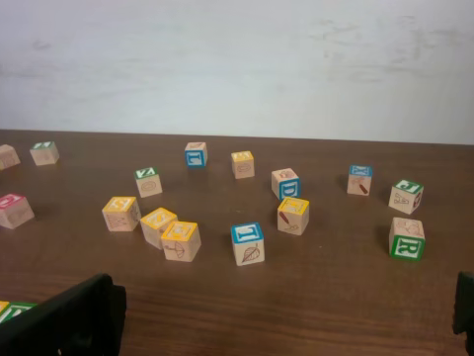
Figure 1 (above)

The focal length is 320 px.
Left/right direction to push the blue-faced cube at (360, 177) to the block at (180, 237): left.
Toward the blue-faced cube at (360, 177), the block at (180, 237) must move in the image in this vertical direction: up.
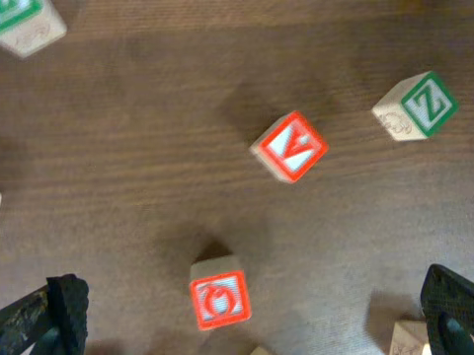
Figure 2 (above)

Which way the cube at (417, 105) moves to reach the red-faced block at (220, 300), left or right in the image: left.
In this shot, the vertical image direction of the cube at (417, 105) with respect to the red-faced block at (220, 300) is up.
